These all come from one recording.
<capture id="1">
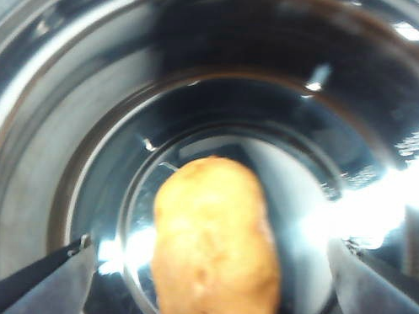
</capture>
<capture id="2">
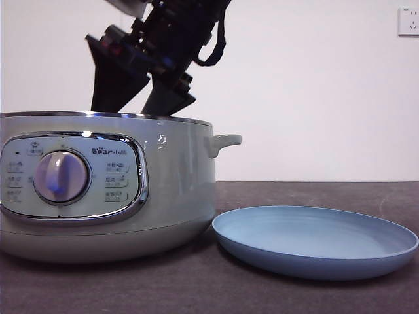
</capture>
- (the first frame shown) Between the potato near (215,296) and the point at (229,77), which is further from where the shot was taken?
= point at (229,77)
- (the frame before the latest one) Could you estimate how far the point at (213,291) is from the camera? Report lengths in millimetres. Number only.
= 98
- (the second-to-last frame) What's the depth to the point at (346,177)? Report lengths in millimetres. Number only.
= 223
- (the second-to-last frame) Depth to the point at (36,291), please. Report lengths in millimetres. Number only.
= 76
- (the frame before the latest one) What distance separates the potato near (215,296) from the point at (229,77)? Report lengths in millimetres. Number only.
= 145
